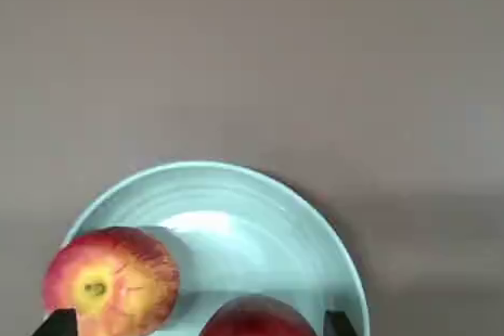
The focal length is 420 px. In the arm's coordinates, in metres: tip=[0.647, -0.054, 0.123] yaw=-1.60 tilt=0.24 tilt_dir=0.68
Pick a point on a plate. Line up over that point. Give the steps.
Plate: pixel (241, 234)
Going straight down, the gripper lands at: (243, 269)
Offset right in the picture ≈ -0.002 m
Offset up in the picture ≈ 0.022 m
Picture right, in the arm's axes = (cos(yaw), sin(yaw)) = (cos(-1.60), sin(-1.60)) = (-0.029, -1.000)
Picture up, in the arm's axes = (-sin(yaw), cos(yaw)) = (1.000, -0.029)
Move = offset right × picture right + offset up × picture up = -0.002 × (-0.029, -1.000) + 0.022 × (1.000, -0.029) = (0.022, 0.001) m
New position = tip + move = (0.647, -0.054) + (0.022, 0.001) = (0.669, -0.053) m
Length of the move = √(0.022² + 0.001²) = 0.022 m
Lined up to begin with (within 0.02 m)? 0.022 ≥ 0.02, so no
